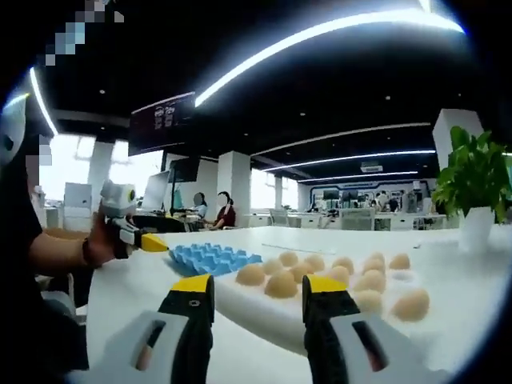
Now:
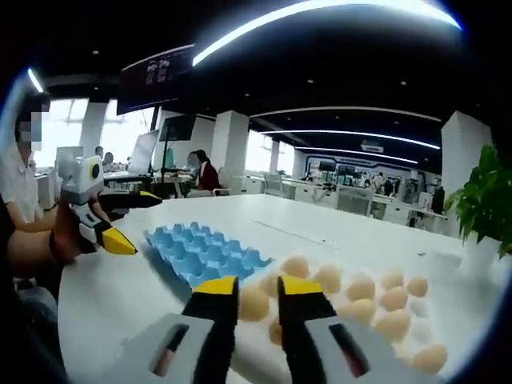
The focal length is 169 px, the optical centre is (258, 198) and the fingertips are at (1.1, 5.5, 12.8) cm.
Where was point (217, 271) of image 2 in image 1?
[228, 267]
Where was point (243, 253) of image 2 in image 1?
[248, 257]
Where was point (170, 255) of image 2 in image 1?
[190, 260]
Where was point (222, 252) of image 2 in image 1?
[231, 257]
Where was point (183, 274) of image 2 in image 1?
[202, 268]
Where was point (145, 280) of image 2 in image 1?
[169, 277]
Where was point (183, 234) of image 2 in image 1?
[199, 248]
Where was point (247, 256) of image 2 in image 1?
[252, 258]
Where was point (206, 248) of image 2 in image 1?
[218, 255]
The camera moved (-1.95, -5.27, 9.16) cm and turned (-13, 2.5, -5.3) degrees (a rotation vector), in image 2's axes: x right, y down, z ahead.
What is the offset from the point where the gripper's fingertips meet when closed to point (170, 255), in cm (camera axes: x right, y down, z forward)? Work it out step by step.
Match in image 1: (190, 260)
Lens distortion: large, but it has little effect on this depth
Without the rotation = (190, 260) rotated by (13, -2.5, 5.3) degrees = (181, 213)
Shift in y = 213 - 255 = -42 px
Pixels from centre = 213 - 198 = 15 px
Depth = (focal length × move down - pixels from centre × move ahead) / shift = (169 × (-5.27) - 15 × 9.16) / (-42) = (-890.63 - 137.4) / (-42) = -1028.03 / (-42) = 24.5 cm
Right of the camera ≈ -14.9 cm
Down from the camera ≈ 9.7 cm
Offset = (right, down, depth) - fingertips = (-14.9, 9.7, 24.5) - (1.1, 5.5, 12.8) = (-16.0, 4.2, 11.7) cm
Between the fingers? no
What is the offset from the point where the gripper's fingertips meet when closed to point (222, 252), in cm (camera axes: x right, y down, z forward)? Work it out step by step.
Match in image 1: (231, 257)
Lens distortion: small
Without the rotation = (231, 257) rotated by (13, -2.5, 5.3) degrees = (221, 214)
Shift in y = 214 - 252 = -38 px
Pixels from centre = 214 - 198 = 16 px
Depth = (focal length × move down - pixels from centre × move ahead) / shift = (169 × (-5.27) - 16 × 9.16) / (-38) = (-890.63 - 146.56) / (-38) = -1037.19 / (-38) = 27.3 cm
Right of the camera ≈ -6.3 cm
Down from the camera ≈ 9.3 cm
Offset = (right, down, depth) - fingertips = (-6.3, 9.3, 27.3) - (1.1, 5.5, 12.8) = (-7.4, 3.8, 14.5) cm
Between the fingers? no
